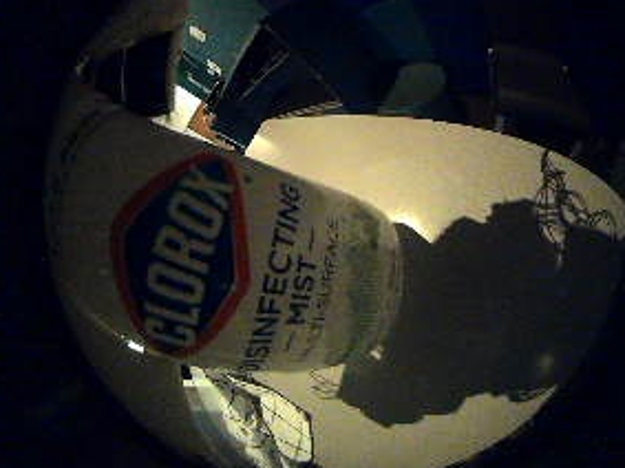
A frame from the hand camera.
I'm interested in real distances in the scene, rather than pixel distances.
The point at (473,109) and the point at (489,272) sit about 1310 millimetres from each other.
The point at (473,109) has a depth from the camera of 536 millimetres.
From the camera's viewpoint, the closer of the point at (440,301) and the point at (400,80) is the point at (440,301).
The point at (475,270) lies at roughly 76 millimetres from the camera.
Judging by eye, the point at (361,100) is 777 millimetres from the camera.
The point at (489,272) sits 69 millimetres from the camera.
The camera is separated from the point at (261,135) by 482 millimetres.
